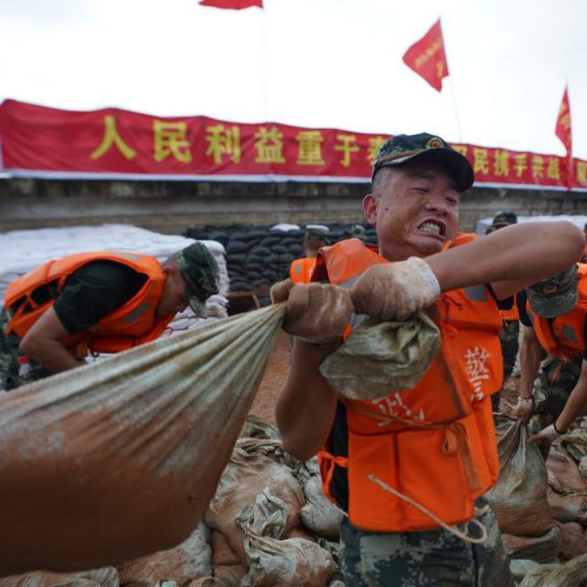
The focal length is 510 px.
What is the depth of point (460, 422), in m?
1.17
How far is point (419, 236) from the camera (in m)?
1.21
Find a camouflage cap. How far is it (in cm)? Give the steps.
Location: (427, 151)
Endpoints: (381, 146), (474, 172)
Size in pixels = √((474 - 381)² + (172 - 146)²) = 97 px
Physical size ≈ 23.1 cm
Distance = focal length × physical size / size in pixels = 510 × 23.1 / 97 = 121.5 cm
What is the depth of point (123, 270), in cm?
230.5
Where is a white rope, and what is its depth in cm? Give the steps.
Location: (436, 518)
Endpoints: (366, 476), (486, 537)
Size in pixels = √((486 - 366)² + (537 - 476)²) = 135 px
Physical size ≈ 29.2 cm
Distance = focal length × physical size / size in pixels = 510 × 29.2 / 135 = 110.3 cm
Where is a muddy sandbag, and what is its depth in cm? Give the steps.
Location: (521, 483)
Endpoints: (514, 420), (524, 535)
Size in pixels = √((524 - 514)² + (535 - 420)²) = 115 px
Physical size ≈ 47.8 cm
Distance = focal length × physical size / size in pixels = 510 × 47.8 / 115 = 212.0 cm
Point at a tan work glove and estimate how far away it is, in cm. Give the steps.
Location: (396, 290)
Endpoints: (353, 299), (438, 279)
Size in pixels = √((438 - 353)² + (299 - 279)²) = 87 px
Physical size ≈ 16.5 cm
Distance = focal length × physical size / size in pixels = 510 × 16.5 / 87 = 96.7 cm
